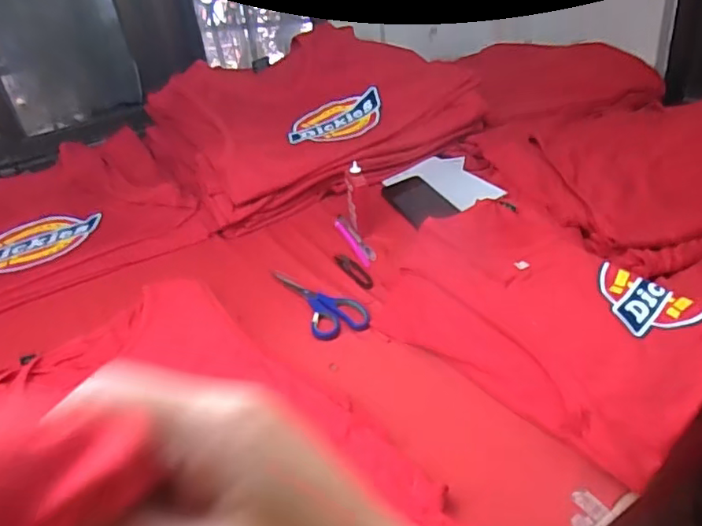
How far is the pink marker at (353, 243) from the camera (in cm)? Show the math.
Edges: (336, 218), (371, 263)
True size across the view ≈ 9.1 cm
Size in the image = √((371 - 336)² + (263 - 218)²) = 57 px
Focal length ≈ 570 px
Depth = focal length × true size / size in the image = 570 × 9.1 / 57 = 91.0 cm
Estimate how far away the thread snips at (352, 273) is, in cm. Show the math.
Edges: (337, 254), (373, 287)
True size across the view ≈ 7.3 cm
Size in the image = √((373 - 337)² + (287 - 254)²) = 49 px
Depth = focal length × true size / size in the image = 570 × 7.3 / 49 = 84.9 cm
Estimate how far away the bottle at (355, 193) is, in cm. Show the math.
Edges: (354, 160), (360, 234)
True size across the view ≈ 11.9 cm
Size in the image = √((360 - 354)² + (234 - 160)²) = 74 px
Depth = focal length × true size / size in the image = 570 × 11.9 / 74 = 91.7 cm
